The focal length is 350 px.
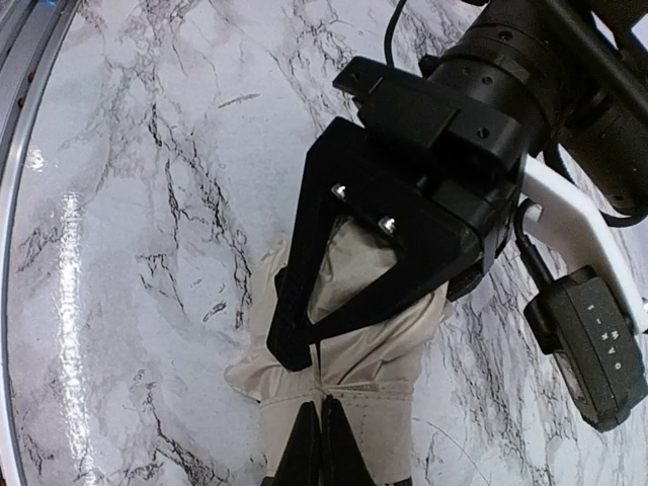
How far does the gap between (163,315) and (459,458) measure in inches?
6.99

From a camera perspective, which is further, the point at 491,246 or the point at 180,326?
the point at 180,326

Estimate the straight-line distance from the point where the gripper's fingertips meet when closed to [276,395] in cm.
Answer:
3.2

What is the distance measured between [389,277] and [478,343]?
13.7 centimetres

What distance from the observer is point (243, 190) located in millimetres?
174

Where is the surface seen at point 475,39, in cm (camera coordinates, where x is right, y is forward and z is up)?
(5.9, 10.6, 7.5)

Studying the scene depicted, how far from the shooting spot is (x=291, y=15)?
9.63 inches

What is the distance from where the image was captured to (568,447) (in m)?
0.199

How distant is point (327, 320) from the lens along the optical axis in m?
0.111

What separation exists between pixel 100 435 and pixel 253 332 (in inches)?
3.23

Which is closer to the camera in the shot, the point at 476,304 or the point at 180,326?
the point at 180,326

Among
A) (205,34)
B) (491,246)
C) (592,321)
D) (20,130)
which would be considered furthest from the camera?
(205,34)

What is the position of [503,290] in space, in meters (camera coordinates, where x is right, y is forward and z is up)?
(0.133, 0.222, -0.035)

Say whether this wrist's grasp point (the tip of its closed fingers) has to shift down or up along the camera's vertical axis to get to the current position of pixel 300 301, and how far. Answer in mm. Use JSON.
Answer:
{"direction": "up", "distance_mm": 31}

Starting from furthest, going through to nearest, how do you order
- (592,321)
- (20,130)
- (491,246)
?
1. (20,130)
2. (491,246)
3. (592,321)

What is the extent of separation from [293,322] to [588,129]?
0.481 feet

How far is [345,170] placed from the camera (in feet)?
0.360

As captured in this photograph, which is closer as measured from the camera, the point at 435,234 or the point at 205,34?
the point at 435,234

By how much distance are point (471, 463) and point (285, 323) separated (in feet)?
0.506

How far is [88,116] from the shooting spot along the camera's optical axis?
154 mm

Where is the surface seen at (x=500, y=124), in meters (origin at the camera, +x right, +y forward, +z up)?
(0.048, 0.078, 0.030)

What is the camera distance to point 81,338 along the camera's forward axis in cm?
12.1

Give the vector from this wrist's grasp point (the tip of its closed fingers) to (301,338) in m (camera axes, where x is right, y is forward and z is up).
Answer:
(-0.006, 0.021, 0.019)

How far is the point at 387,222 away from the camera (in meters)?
0.101

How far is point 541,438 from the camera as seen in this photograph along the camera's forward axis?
19.1 cm

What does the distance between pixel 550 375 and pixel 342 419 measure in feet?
0.749

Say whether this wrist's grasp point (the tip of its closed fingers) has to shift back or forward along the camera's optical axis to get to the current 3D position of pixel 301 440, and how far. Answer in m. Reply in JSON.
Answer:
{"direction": "back", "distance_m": 0.022}
